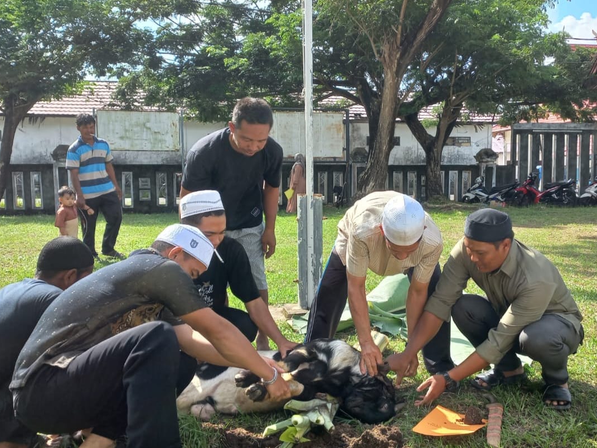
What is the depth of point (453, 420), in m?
2.885
